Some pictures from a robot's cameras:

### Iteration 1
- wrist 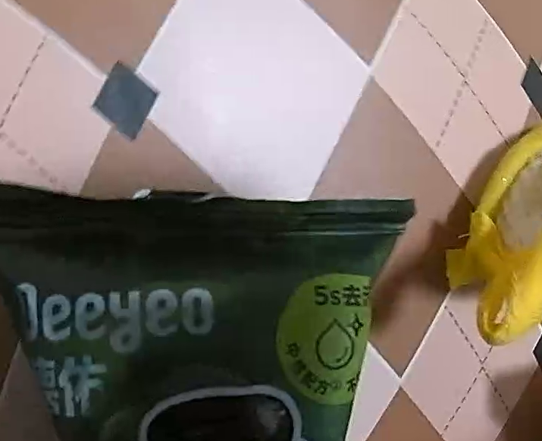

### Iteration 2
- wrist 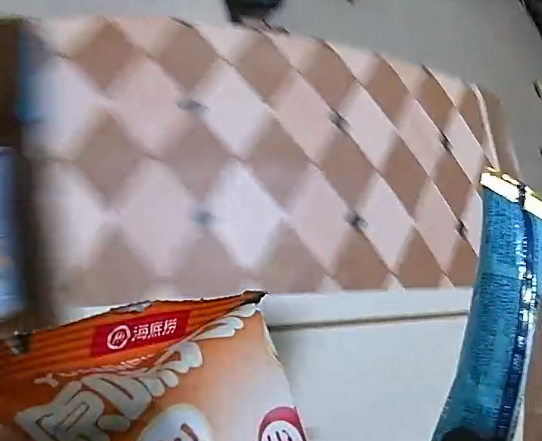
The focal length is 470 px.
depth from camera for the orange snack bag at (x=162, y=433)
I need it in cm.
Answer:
Roughly 7.7 cm.
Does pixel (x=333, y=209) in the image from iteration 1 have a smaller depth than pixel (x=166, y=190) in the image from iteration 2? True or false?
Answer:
True.
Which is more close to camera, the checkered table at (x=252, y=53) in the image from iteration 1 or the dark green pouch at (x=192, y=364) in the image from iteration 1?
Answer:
The dark green pouch.
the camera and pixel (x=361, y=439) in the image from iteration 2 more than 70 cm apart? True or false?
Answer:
False.
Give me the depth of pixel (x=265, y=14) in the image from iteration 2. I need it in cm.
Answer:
Roughly 127.5 cm.
